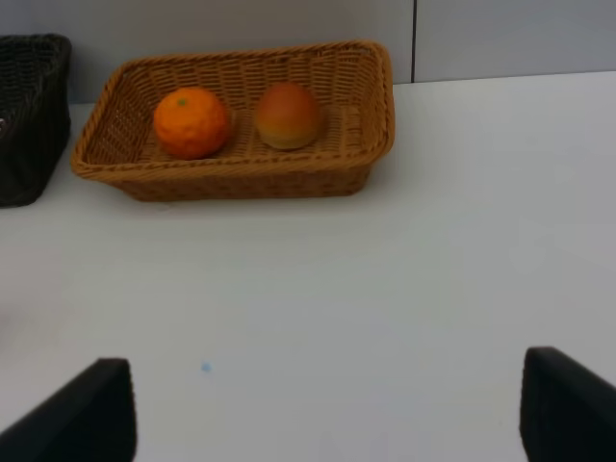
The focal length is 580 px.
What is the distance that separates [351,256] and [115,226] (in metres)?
0.23

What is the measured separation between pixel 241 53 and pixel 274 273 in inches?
10.01

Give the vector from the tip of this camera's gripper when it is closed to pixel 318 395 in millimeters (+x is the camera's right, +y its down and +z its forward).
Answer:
(4, 84, 296)

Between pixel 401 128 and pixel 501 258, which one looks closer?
pixel 501 258

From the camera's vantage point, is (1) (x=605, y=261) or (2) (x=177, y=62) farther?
(2) (x=177, y=62)

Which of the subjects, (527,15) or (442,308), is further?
(527,15)

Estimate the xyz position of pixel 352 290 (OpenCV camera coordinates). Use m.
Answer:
(0.038, 0.045, 0.476)

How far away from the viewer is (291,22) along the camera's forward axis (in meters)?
0.62

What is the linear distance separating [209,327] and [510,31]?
43.9cm

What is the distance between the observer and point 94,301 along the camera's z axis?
494mm

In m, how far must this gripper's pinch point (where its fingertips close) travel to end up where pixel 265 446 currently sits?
0.30

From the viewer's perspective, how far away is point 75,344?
1.530 feet

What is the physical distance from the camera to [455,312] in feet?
1.48

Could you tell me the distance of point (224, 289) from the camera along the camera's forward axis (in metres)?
0.49

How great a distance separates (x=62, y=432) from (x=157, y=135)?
1.665 ft

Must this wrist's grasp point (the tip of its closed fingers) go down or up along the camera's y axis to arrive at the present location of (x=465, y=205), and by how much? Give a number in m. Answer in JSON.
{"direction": "up", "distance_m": 0.058}

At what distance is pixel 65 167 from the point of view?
2.043ft

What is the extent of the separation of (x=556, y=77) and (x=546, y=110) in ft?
0.21

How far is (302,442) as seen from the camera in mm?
393

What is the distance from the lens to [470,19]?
0.61 metres

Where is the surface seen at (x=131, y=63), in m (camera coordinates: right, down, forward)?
(-0.186, -0.183, 0.622)

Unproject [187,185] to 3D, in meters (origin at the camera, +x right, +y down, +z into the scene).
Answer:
(-0.110, -0.046, 0.536)

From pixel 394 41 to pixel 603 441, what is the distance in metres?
0.59

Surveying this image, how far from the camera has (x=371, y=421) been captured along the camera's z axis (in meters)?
0.40

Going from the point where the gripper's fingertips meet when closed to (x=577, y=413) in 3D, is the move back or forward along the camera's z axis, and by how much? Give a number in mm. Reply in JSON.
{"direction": "back", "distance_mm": 24}
